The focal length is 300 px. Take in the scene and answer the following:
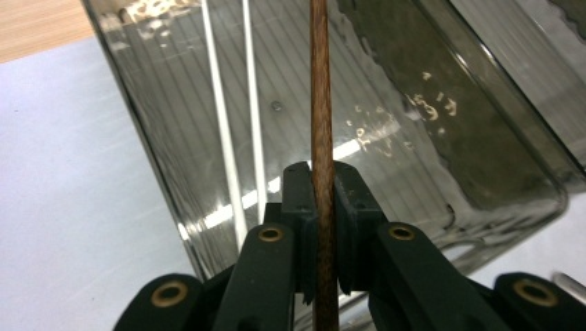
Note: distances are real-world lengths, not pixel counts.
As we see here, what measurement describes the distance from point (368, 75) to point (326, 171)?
152 mm

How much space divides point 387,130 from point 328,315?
0.16 meters

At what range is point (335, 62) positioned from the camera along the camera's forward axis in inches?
8.93

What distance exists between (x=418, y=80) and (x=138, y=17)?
0.676 feet

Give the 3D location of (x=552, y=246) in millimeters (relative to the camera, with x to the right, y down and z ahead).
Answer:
(176, 55, 202)

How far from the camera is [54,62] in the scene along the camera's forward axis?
20.8 centimetres

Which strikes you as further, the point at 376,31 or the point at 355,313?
the point at 376,31

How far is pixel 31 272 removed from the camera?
168mm

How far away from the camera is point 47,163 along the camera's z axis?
18.7 centimetres

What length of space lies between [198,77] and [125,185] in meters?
0.09

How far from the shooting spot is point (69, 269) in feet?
0.56

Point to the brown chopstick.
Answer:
(318,104)

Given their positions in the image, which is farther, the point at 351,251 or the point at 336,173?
the point at 336,173

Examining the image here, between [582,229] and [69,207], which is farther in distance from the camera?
[582,229]

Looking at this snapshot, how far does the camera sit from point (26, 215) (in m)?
0.18

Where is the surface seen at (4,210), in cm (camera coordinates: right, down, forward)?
(-17.1, 2.6, 17.7)

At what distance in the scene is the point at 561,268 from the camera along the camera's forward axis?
7.81 inches

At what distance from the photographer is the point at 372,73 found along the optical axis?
22.0 centimetres
